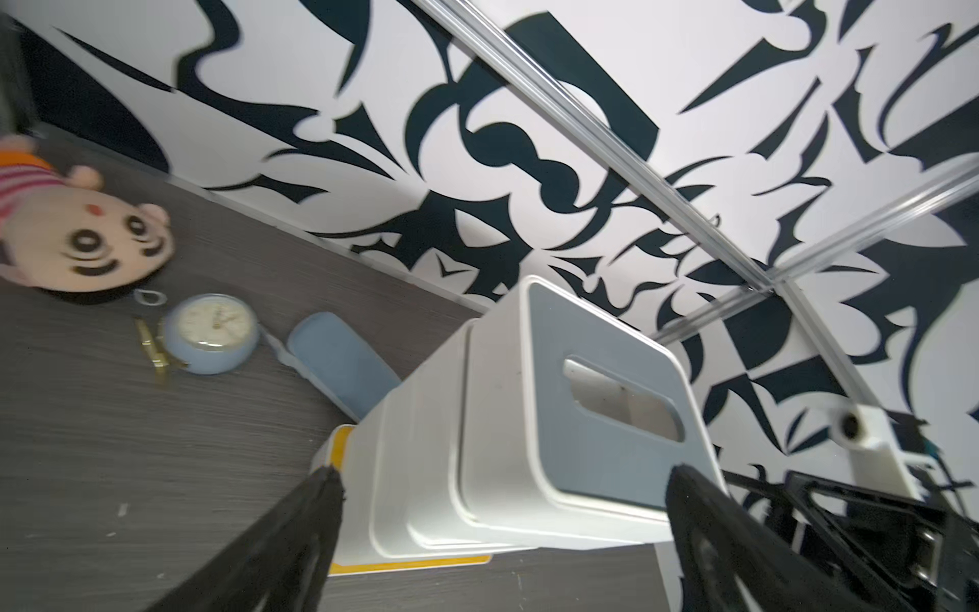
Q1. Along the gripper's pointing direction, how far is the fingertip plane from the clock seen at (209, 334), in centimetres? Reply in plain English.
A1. The forward offset of the clock seen at (209, 334) from the gripper's fingertips along the approach axis is 26.3 cm.

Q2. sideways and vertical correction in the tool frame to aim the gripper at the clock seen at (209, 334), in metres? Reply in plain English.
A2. The in-plane displacement from the gripper axis to the clock seen at (209, 334) amounts to 0.327 m to the left and 0.124 m down.

